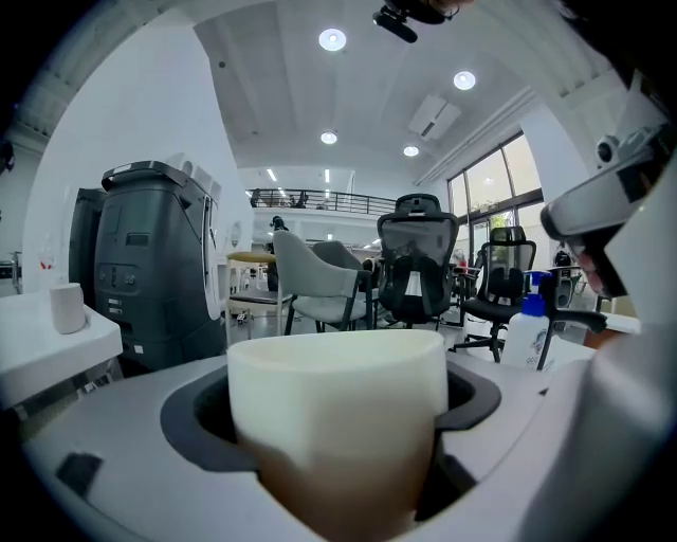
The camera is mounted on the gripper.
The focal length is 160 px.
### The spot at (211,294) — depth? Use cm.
80.5

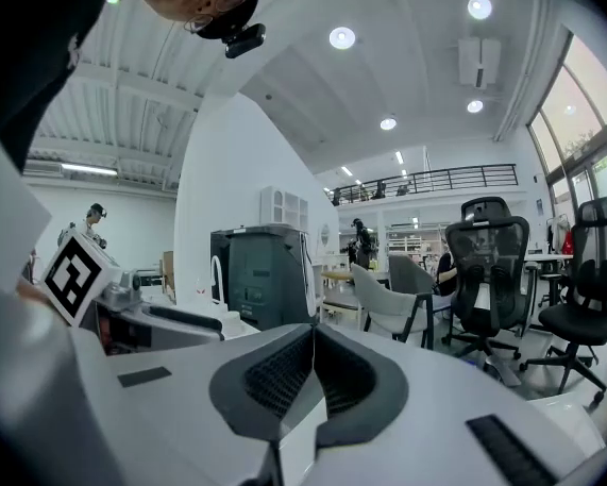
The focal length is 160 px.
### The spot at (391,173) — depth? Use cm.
629.8

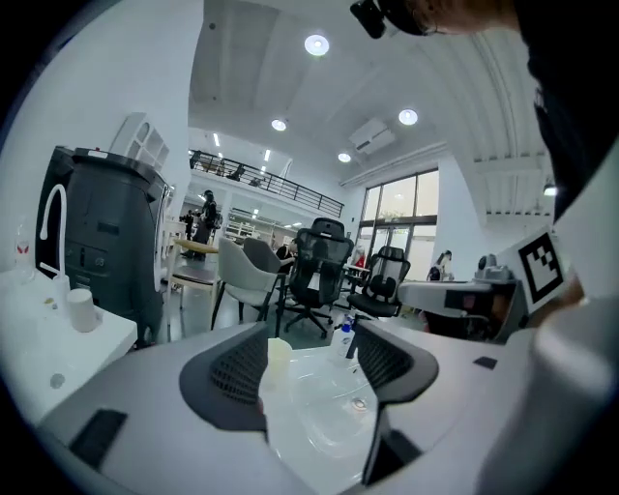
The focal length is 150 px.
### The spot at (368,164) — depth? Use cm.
534.2

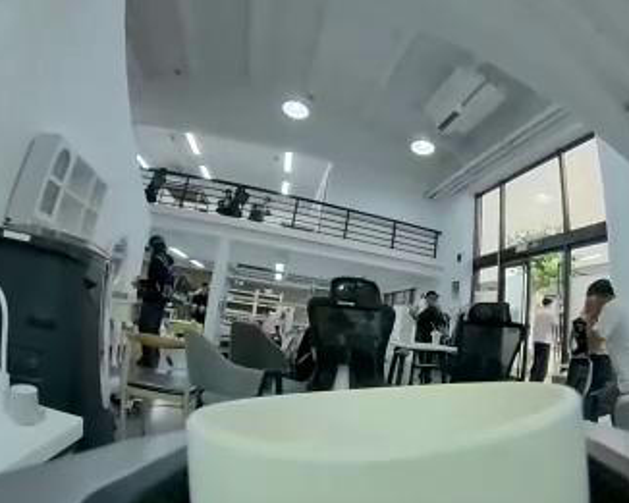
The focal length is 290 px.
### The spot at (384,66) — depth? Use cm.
506.0

